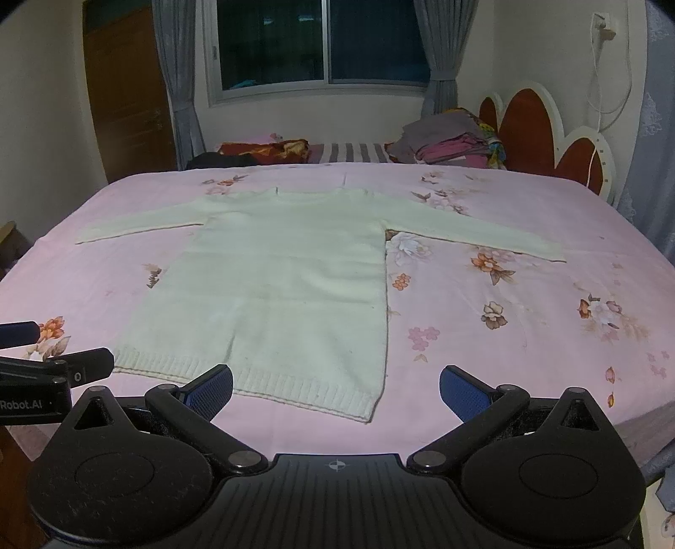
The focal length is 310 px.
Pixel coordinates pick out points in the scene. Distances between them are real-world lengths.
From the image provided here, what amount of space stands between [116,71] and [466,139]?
2633 mm

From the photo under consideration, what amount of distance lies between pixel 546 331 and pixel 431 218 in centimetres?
33.8

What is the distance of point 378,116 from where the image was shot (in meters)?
1.981

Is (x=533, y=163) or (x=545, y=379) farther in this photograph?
(x=533, y=163)

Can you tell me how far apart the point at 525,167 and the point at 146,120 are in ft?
8.684

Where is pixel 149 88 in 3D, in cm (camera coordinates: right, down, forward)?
(-143.6, -155.6, 169.0)

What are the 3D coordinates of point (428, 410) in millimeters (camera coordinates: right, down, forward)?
(92, 120, 298)

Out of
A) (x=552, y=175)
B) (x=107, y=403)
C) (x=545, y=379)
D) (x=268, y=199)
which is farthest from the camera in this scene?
(x=552, y=175)

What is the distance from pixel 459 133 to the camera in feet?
4.916

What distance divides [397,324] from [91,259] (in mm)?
651

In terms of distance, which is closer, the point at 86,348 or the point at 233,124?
the point at 86,348

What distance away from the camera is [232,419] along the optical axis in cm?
29.4

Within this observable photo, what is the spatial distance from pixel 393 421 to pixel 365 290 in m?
0.202

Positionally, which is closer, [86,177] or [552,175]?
[552,175]

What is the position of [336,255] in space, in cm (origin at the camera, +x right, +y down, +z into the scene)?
(-0.3, -6.1, 51.1)

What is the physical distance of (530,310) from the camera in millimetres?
399

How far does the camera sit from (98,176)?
2.109m

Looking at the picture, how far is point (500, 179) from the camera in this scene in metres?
0.814

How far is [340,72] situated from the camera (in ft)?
6.035

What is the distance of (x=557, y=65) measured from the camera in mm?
941

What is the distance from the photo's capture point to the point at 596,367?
30.7 centimetres

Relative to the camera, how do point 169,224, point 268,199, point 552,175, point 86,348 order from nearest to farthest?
point 86,348, point 169,224, point 268,199, point 552,175

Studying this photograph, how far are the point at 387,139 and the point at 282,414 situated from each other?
86.88 inches
